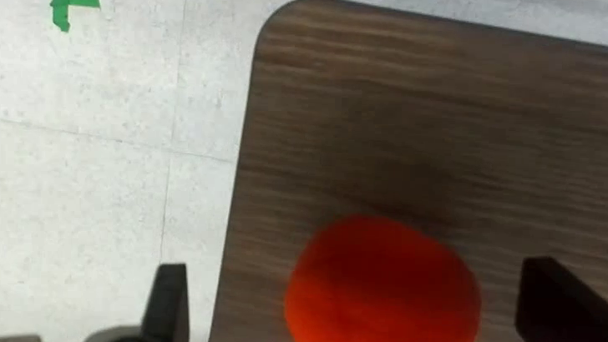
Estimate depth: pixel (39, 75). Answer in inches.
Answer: 33.4in from the camera.
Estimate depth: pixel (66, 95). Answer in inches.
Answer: 33.6in from the camera.
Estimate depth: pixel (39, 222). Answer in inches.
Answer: 36.4in from the camera.
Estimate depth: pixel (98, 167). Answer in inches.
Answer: 34.8in from the camera.
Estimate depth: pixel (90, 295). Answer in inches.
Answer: 37.7in from the camera.
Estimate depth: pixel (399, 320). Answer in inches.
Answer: 5.9in from the camera.
